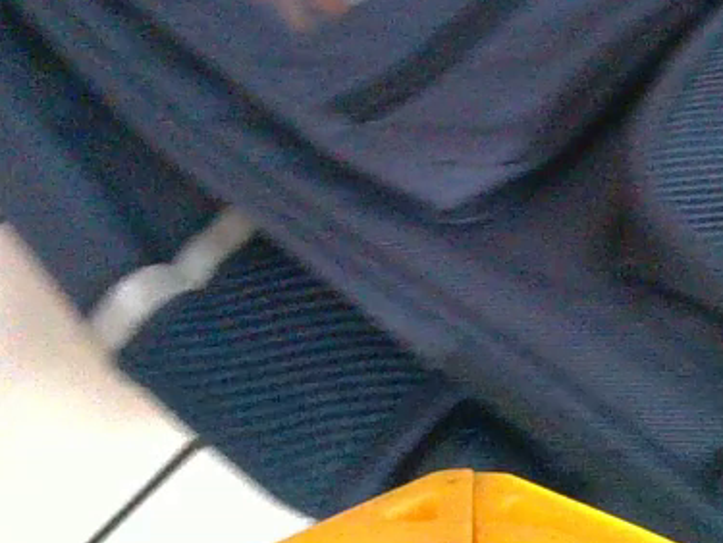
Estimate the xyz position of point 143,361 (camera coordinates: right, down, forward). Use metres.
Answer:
(-0.052, 0.021, 0.192)

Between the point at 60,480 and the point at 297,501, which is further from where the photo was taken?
the point at 60,480

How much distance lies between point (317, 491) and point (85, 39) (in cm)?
12.8

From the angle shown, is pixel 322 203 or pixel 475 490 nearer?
pixel 475 490

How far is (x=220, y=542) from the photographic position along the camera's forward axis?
230 millimetres

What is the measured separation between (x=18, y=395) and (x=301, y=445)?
0.107 m

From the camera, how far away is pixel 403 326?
17.0 cm

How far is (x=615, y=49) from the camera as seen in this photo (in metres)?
0.191

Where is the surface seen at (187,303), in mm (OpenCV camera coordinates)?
(-42, 8, 194)

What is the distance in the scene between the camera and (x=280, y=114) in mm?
182

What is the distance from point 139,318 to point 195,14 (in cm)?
7.7

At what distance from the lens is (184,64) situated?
19.3cm

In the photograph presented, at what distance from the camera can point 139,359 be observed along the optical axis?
0.192 metres

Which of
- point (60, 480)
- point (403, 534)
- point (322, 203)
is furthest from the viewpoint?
point (60, 480)

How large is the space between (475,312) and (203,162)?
2.97 inches

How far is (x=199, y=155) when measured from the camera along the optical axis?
188mm

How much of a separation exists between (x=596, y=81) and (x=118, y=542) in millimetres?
184

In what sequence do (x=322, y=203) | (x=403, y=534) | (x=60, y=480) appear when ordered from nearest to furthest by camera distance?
(x=403, y=534) → (x=322, y=203) → (x=60, y=480)

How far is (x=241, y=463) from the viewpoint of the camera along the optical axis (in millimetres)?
185

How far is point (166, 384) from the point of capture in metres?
0.190

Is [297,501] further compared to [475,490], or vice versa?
[297,501]

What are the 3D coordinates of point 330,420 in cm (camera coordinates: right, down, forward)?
(-0.7, 3.5, 18.3)

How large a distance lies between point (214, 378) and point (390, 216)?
0.188 ft
